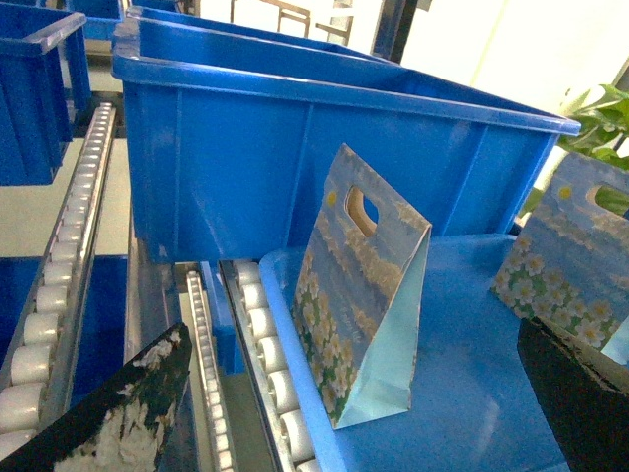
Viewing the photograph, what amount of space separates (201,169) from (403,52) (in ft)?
2.22

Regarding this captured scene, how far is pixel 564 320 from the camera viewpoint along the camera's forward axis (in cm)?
33.7

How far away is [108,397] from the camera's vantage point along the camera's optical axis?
0.07 metres

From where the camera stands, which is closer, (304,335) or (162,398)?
(162,398)

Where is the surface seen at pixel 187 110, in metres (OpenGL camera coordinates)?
(-0.091, 0.090, -0.290)

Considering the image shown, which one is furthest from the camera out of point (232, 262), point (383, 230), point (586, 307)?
point (232, 262)

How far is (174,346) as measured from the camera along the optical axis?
0.09m

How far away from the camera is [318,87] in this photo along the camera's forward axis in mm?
309

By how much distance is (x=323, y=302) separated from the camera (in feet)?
0.94

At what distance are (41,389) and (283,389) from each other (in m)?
0.16

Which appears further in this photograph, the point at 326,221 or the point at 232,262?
the point at 232,262

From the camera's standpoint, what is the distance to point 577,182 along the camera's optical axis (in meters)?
0.34

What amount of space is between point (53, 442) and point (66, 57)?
780 mm

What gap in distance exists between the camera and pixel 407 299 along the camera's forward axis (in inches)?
8.34

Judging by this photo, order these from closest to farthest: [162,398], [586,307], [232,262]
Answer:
[162,398] → [586,307] → [232,262]

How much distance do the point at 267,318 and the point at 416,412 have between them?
0.475 feet

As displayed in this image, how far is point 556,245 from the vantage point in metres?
0.35

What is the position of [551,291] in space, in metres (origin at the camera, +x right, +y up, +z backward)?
(0.213, -0.050, -0.350)

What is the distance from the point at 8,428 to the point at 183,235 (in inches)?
6.86

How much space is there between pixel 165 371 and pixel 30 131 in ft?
1.75

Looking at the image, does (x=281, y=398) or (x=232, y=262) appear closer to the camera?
(x=281, y=398)

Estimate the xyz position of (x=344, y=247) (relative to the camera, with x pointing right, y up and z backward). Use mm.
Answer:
(19, -8, -259)

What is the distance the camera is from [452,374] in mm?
313
